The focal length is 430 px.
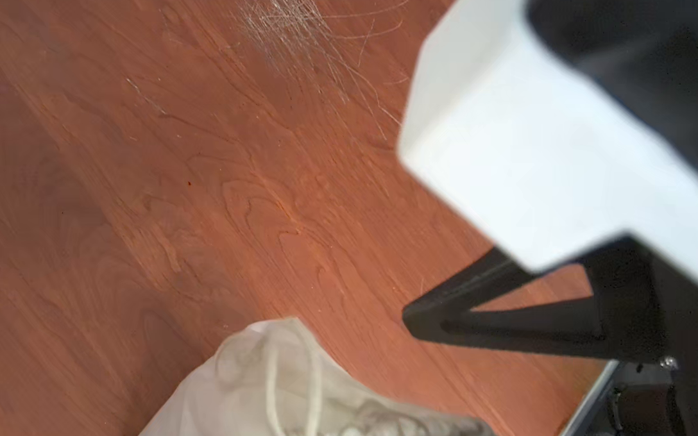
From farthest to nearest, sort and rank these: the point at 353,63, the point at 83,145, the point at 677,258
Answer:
1. the point at 353,63
2. the point at 83,145
3. the point at 677,258

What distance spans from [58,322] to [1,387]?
57mm

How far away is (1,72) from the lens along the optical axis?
0.375 m

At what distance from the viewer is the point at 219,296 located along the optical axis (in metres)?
0.383

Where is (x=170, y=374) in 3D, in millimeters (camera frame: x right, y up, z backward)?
(-152, -124, -345)

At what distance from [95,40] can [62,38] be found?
31mm

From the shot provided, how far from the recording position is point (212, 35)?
0.480 m

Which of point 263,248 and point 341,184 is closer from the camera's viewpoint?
point 263,248

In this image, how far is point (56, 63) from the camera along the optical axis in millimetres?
398

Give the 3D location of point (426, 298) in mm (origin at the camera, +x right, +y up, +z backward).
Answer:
(27, -28, -165)

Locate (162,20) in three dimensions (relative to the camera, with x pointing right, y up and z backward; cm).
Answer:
(-20.8, 20.3, -46.2)

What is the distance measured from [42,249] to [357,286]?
29.0cm

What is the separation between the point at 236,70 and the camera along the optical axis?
477mm

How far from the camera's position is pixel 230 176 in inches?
16.91

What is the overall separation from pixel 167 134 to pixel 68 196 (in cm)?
10.7

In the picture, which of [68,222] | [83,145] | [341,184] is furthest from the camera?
[341,184]

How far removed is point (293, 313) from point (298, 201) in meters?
0.110

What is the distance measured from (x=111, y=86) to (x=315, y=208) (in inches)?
9.30

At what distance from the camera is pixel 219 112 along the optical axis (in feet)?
1.473

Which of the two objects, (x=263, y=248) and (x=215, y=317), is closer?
(x=215, y=317)

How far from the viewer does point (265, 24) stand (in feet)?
1.689

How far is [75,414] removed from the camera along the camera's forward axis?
308mm

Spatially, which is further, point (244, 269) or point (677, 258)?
point (244, 269)
